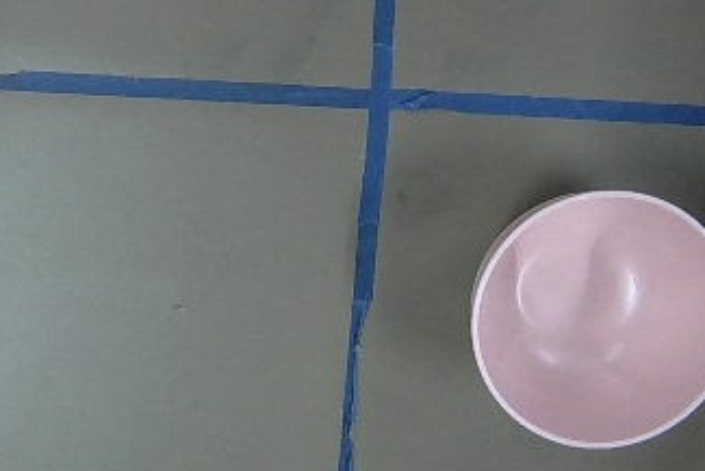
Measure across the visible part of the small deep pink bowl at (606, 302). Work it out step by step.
Actual size ≈ 11.8 cm
Opposite edges: (604, 192), (604, 448)
Size in pixels = 448 - 192 = 256 px
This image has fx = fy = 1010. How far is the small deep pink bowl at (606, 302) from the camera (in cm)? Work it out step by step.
Depth = focal length · actual size / size in pixels = 1010 · 11.8 / 256 = 46.6 cm
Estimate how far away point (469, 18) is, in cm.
47.7
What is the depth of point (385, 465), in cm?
51.2
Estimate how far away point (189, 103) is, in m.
0.48
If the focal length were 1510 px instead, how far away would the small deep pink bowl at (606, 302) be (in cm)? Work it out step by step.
Depth = focal length · actual size / size in pixels = 1510 · 11.8 / 256 = 69.6 cm
